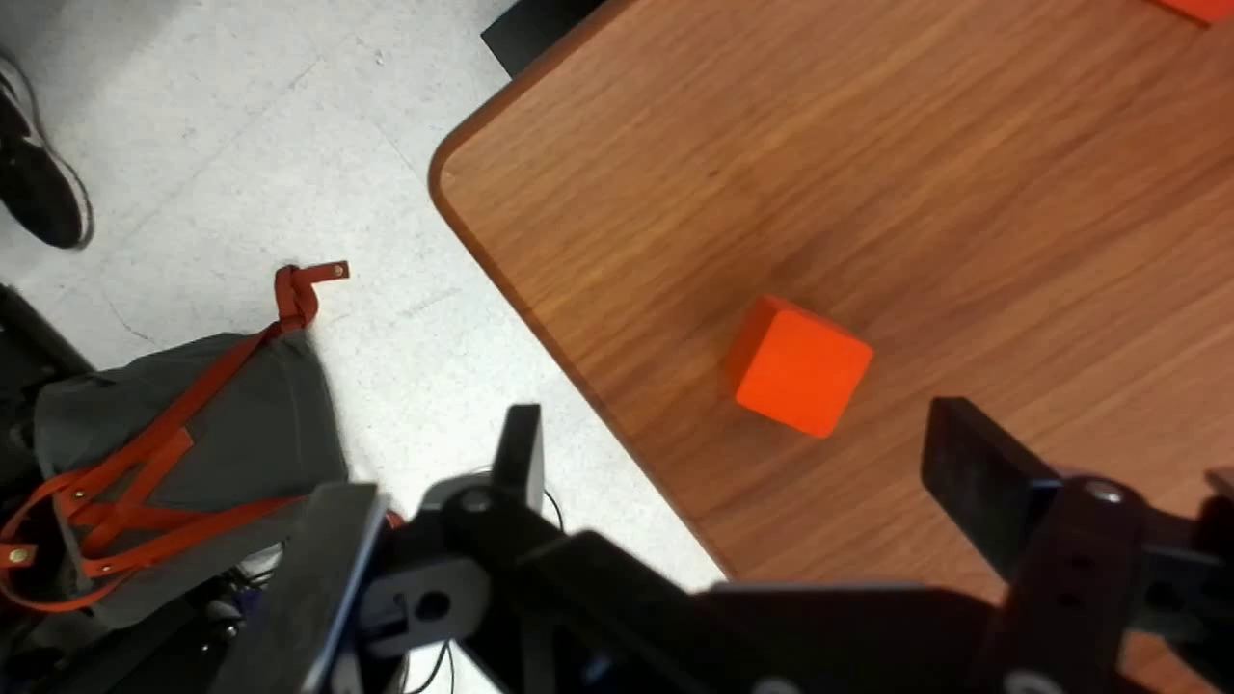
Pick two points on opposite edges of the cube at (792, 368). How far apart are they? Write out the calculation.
True size ≈ 3.1 cm
Endpoints: (768, 418), (819, 317)
Size in the image = √((819 - 768)² + (418 - 317)²) = 113 px
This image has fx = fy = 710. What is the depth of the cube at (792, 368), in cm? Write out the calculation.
Distance from the camera = focal length · true size / size in the image = 710 · 3.1 / 113 = 19.5 cm
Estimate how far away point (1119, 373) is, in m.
0.22
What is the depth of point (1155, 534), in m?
0.11
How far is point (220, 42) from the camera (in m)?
0.91
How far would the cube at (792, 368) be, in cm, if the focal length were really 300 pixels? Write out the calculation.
Distance from the camera = focal length · true size / size in the image = 300 · 3.1 / 113 = 8.2 cm
